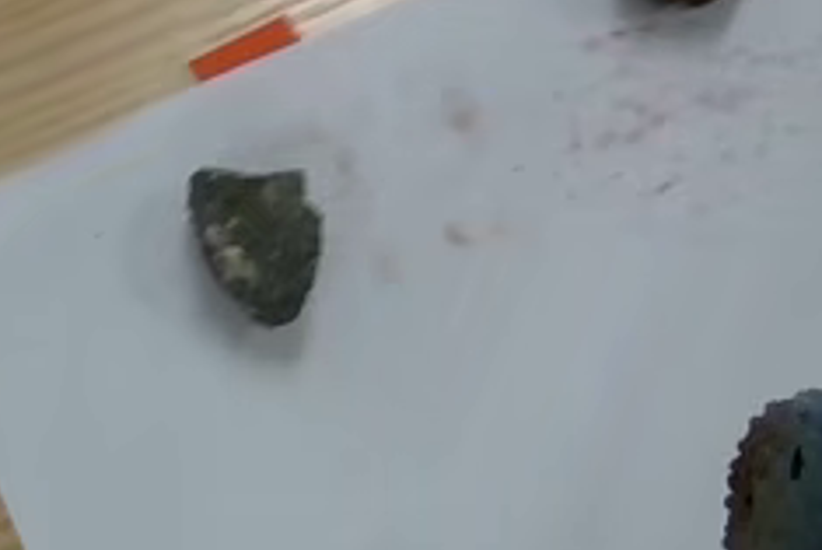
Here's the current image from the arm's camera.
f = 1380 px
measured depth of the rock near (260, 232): 8.8 inches
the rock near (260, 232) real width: 0.8 inches
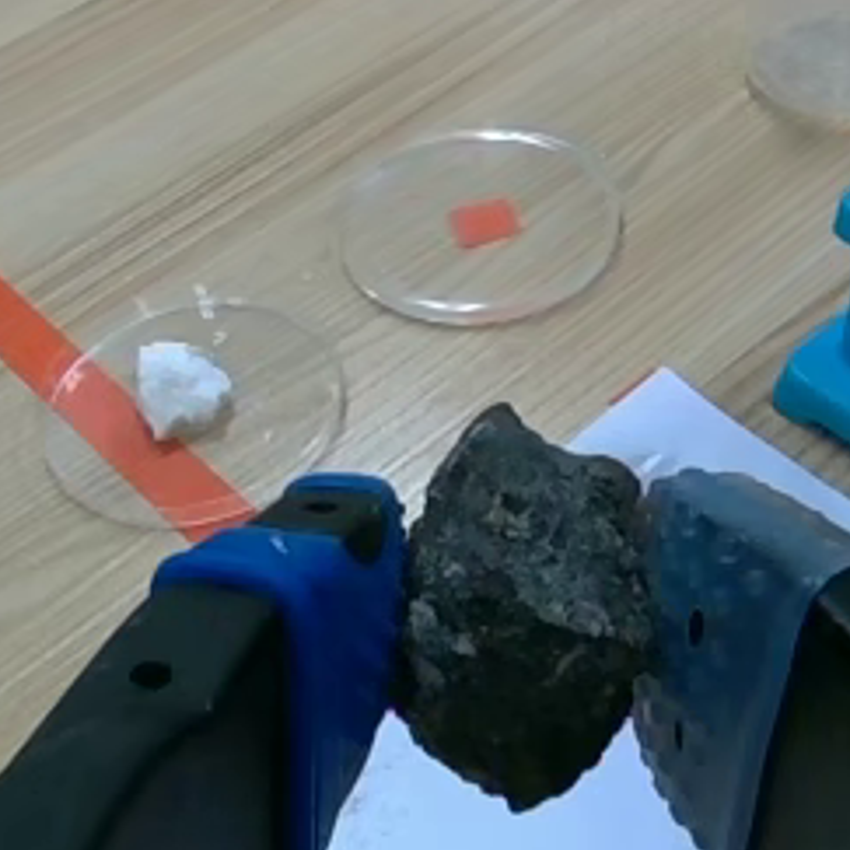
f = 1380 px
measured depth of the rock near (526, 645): 5.4 inches
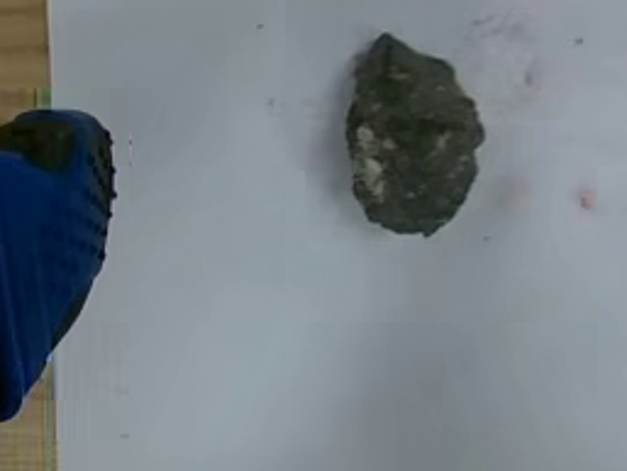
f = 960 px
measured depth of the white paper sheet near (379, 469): 7.1 inches
